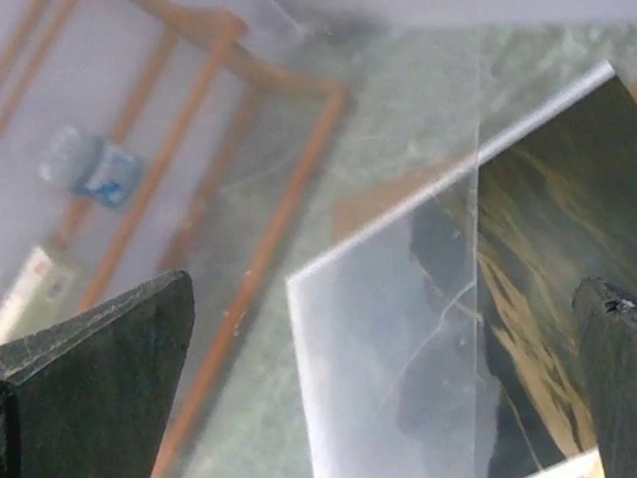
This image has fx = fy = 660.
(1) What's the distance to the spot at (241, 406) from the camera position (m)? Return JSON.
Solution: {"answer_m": 0.709}
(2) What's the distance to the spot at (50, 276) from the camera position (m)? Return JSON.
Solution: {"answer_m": 0.696}
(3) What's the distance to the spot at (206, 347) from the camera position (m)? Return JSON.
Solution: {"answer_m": 0.766}
